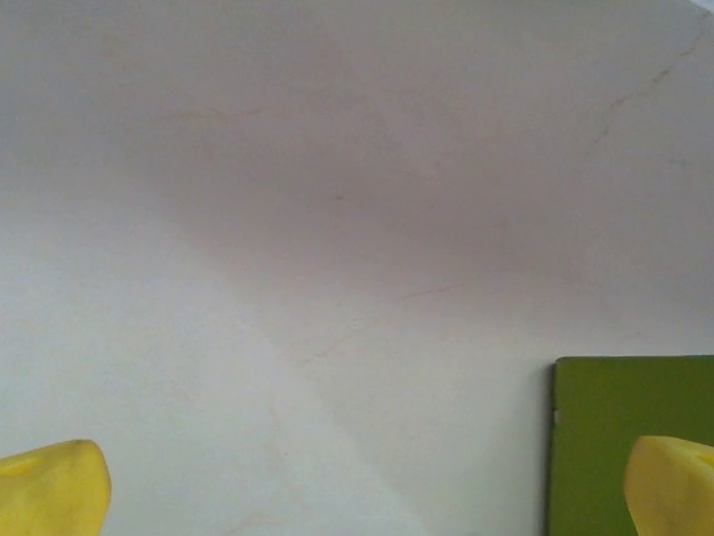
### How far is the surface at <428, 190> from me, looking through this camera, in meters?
0.207 m or so.

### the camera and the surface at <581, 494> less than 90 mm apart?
No

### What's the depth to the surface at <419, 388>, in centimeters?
It's about 18.9 cm away.

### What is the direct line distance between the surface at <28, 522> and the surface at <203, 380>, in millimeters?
Best guess: 88 mm.

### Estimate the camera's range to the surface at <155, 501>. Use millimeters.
That's 152 mm.

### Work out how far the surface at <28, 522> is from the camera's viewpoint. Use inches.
It's about 2.9 in away.

